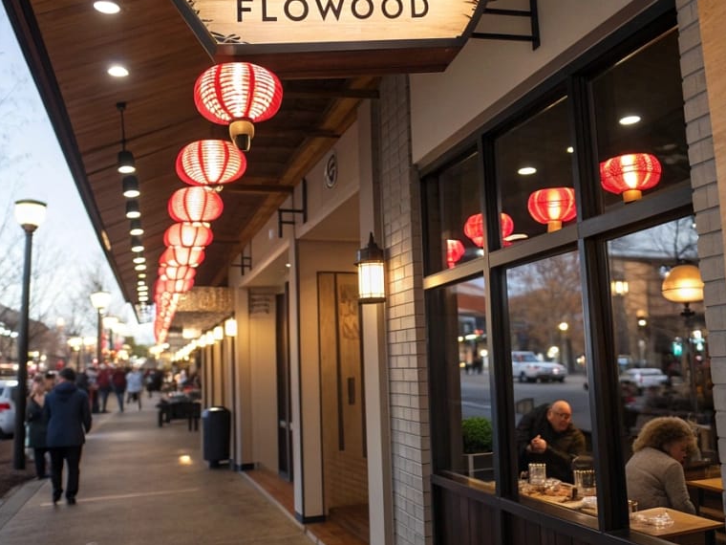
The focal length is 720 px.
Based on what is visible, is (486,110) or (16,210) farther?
(16,210)

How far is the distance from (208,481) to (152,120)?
624 cm

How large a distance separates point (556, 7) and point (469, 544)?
3161mm

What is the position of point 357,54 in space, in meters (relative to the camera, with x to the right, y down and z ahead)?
(-0.02, -0.80, 2.63)

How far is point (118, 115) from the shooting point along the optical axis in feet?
22.2

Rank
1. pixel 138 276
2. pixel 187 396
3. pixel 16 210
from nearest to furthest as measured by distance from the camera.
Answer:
pixel 16 210, pixel 138 276, pixel 187 396

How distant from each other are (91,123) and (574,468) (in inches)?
207

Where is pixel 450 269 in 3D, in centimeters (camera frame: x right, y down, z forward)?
(58, -2, 481)

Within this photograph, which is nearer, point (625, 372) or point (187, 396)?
point (625, 372)

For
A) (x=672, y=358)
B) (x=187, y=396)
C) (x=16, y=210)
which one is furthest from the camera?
(x=187, y=396)

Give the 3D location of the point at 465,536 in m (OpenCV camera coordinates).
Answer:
(0.65, 1.66, 4.56)

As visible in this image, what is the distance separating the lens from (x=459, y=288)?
15.9 ft

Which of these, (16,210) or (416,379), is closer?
(416,379)

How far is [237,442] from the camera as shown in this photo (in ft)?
40.8

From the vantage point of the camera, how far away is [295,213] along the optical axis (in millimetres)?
8491

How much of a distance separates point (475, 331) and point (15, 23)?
353 cm

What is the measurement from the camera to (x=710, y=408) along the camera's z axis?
24.1 ft

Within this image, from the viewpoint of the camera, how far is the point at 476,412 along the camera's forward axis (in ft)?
15.3

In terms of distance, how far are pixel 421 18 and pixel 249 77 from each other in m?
1.66

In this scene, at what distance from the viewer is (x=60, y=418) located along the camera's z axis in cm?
926

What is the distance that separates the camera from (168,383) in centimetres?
4385

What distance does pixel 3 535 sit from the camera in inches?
298

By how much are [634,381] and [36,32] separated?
6.22m
